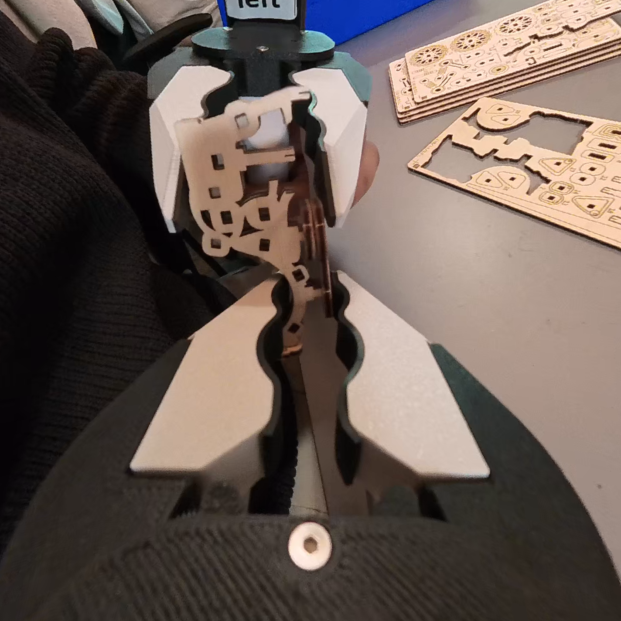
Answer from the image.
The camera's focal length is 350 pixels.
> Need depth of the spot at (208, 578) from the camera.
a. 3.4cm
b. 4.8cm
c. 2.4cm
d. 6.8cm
b
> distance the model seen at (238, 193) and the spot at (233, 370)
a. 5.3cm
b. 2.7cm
a
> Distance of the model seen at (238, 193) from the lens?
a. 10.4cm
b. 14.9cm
a
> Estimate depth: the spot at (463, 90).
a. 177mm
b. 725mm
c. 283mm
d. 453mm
c
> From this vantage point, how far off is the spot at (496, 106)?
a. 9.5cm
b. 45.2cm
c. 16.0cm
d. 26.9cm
d
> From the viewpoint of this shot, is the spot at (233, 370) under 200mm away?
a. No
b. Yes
b
